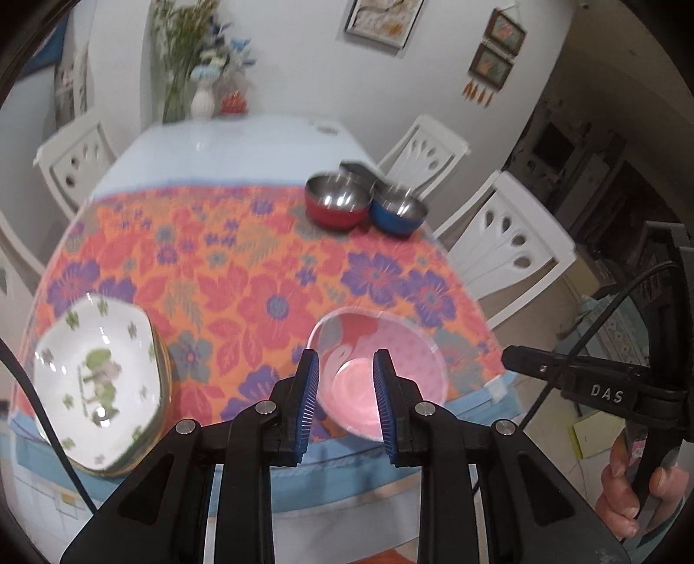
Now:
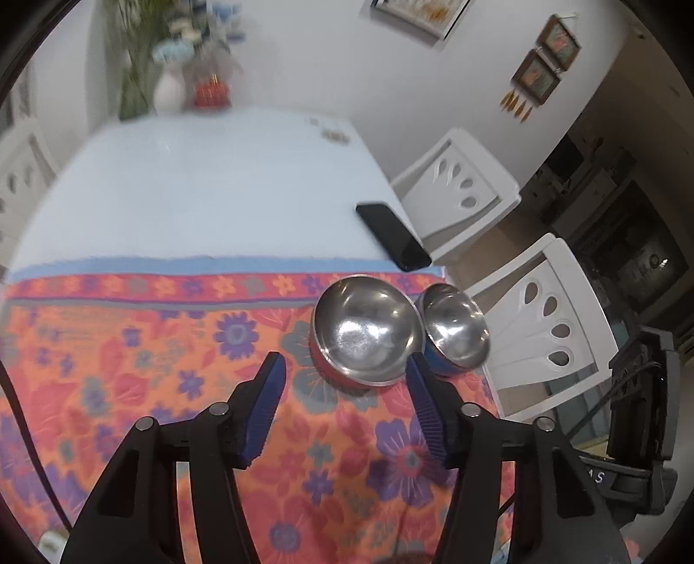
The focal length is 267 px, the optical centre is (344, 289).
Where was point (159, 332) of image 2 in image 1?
[214, 205]
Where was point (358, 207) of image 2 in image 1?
[341, 163]
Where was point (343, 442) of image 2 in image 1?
[325, 256]
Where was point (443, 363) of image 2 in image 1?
[391, 216]
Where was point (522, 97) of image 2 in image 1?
[482, 85]
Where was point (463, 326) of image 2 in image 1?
[410, 208]
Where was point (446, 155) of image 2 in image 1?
[416, 136]
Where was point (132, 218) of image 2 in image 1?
[192, 166]
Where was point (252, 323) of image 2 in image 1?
[271, 202]
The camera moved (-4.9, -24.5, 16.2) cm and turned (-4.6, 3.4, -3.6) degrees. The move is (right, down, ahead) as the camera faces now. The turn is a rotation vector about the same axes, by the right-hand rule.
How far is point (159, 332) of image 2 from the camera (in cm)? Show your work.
In image 1: (214, 205)
Lens distortion: too large to triangulate
Depth by eye ≈ 23.3 cm
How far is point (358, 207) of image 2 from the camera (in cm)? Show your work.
In image 1: (341, 163)
Lens distortion: too large to triangulate
Depth by eye ≈ 47.1 cm
